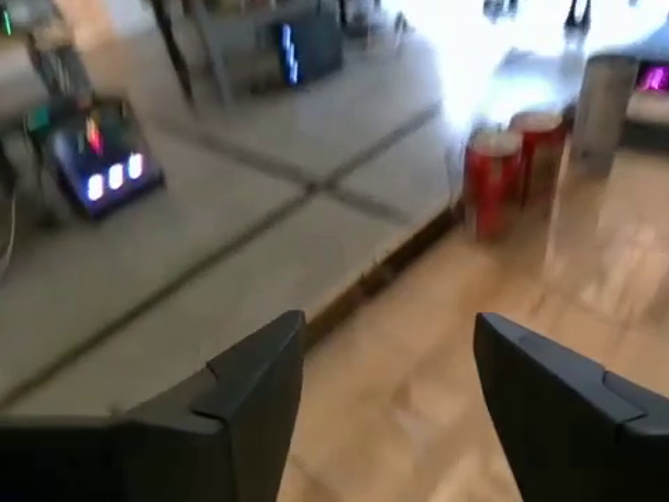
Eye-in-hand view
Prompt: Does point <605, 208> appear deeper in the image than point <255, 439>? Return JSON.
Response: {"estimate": true}

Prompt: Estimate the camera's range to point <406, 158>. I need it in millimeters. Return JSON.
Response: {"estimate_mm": 2421}

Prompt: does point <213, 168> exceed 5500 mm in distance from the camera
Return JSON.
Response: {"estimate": false}

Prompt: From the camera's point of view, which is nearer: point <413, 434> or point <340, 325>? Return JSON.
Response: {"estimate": "point <413, 434>"}

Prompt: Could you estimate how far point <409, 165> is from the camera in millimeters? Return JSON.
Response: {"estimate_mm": 2362}

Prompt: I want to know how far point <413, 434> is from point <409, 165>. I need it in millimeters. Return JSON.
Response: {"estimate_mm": 2105}

